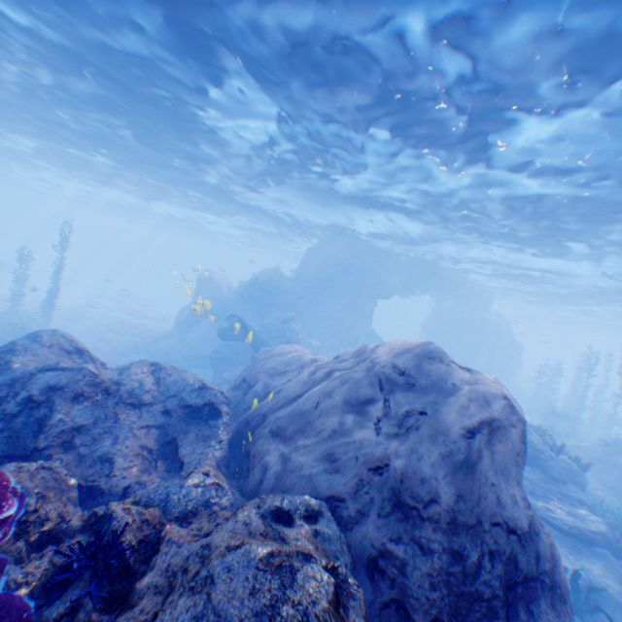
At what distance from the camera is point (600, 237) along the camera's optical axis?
1556cm

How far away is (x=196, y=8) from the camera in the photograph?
8.16 m

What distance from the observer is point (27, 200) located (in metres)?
63.4

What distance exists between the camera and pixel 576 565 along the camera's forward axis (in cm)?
846

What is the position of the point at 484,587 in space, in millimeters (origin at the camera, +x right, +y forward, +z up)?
(1783, 3197, -2843)

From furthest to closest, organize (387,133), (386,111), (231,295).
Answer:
(231,295), (387,133), (386,111)

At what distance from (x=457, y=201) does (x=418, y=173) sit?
10.5 feet

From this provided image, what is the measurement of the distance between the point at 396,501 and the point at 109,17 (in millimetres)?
14129

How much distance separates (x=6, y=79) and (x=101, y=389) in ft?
60.1

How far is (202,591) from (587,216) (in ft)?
60.6

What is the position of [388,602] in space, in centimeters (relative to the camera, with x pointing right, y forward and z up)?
(81, 328, -307)

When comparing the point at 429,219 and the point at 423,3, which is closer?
the point at 423,3

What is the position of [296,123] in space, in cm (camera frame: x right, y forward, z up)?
(-56, 1228, 739)

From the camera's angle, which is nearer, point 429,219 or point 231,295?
point 429,219

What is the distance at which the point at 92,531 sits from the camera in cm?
306

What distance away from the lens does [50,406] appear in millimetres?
5109

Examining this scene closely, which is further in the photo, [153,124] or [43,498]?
[153,124]

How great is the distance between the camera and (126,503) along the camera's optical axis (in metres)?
3.42

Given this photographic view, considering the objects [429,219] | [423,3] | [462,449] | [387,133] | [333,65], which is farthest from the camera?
[429,219]

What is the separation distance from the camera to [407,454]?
13.2 feet

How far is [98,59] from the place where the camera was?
11.4 meters

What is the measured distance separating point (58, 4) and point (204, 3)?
16.6 ft

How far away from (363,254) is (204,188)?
14.5 metres
